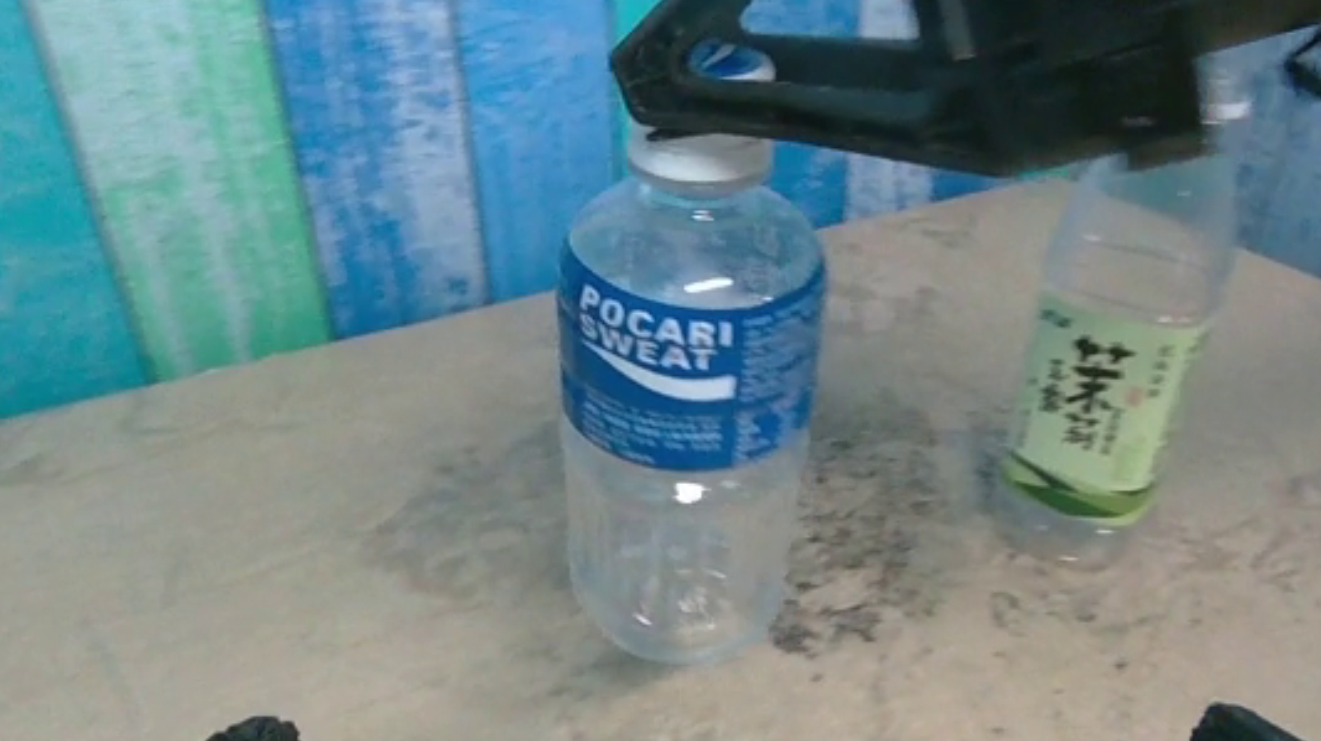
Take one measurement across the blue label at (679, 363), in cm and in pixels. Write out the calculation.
Physical span ≈ 6.0 cm
Endpoints: (561, 355), (813, 372)
Apparent span = √((813 − 561)² + (372 − 355)²) = 253 px
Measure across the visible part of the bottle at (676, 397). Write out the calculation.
Physical span ≈ 6.0 cm
Endpoints: (564, 387), (808, 409)
Apparent span = √((808 − 564)² + (409 − 387)²) = 245 px
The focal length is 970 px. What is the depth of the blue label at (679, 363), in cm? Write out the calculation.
Depth = focal length × physical span / apparent span = 970 × 6.0 / 253 = 23.0 cm
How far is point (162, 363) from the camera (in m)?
0.514
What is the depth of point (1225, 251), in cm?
33.1
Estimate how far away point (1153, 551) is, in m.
0.415
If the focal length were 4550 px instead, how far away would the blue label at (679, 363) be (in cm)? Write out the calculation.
Depth = focal length × physical span / apparent span = 4550 × 6.0 / 253 = 107.9 cm
